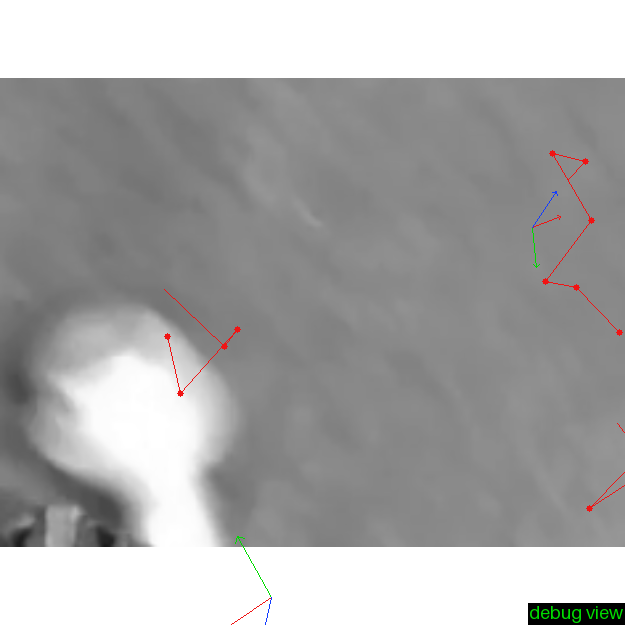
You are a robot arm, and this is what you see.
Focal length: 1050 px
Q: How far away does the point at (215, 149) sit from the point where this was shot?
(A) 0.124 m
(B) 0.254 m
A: A
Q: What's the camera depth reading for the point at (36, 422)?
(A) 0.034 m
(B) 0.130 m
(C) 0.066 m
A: B
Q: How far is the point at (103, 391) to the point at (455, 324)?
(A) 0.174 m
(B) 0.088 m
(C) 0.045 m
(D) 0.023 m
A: C
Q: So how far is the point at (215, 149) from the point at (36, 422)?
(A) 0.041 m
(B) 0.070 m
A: A
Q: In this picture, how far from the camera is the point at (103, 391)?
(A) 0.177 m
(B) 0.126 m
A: B
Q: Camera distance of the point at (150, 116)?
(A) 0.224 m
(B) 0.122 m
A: B
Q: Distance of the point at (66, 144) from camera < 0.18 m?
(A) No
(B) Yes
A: B
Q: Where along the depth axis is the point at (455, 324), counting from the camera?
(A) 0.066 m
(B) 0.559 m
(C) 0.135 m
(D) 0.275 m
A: C
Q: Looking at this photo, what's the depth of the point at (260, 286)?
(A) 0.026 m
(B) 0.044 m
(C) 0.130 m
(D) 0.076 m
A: C
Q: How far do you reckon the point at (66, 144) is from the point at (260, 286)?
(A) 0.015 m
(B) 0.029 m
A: B
